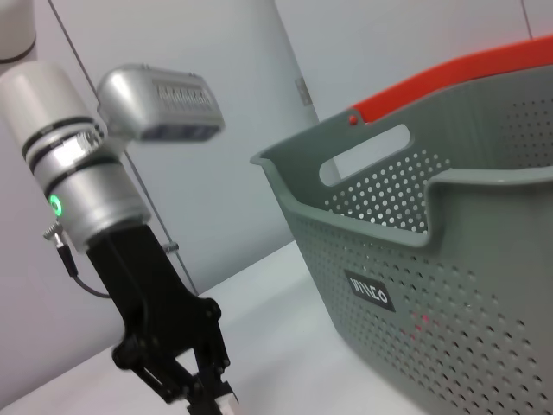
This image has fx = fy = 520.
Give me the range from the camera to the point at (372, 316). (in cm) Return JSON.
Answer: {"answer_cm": 37}
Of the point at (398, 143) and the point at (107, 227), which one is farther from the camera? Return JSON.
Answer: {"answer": "point at (398, 143)"}
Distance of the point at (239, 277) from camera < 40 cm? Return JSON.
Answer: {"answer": false}
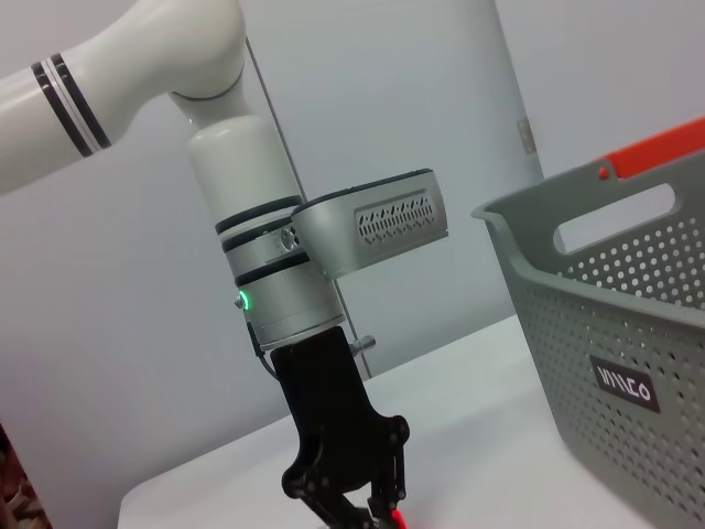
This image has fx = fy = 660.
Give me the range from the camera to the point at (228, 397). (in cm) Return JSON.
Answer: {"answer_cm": 82}
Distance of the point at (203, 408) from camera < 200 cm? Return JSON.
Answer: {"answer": true}
